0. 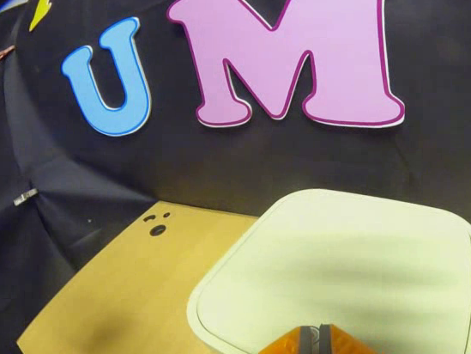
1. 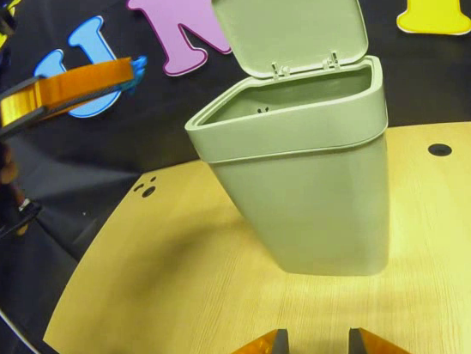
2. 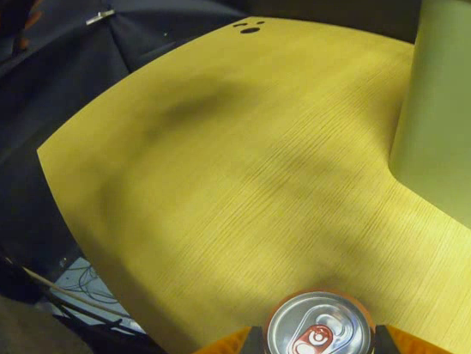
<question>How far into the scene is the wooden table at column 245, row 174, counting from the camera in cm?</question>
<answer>31.0cm</answer>
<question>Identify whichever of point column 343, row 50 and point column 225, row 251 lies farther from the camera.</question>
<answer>point column 343, row 50</answer>
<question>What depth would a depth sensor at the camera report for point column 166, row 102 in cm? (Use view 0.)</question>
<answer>52.8cm</answer>
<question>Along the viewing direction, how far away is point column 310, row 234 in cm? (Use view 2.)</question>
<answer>23.8cm</answer>
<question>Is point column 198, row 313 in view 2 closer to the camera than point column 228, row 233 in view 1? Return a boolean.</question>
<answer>true</answer>
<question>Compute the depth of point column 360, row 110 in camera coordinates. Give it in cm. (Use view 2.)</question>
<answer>33.8cm</answer>
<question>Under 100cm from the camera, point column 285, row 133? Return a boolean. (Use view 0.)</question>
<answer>true</answer>
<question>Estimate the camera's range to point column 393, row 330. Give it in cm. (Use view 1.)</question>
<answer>22.8cm</answer>
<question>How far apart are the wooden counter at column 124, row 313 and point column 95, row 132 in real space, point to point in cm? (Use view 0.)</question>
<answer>52.3cm</answer>
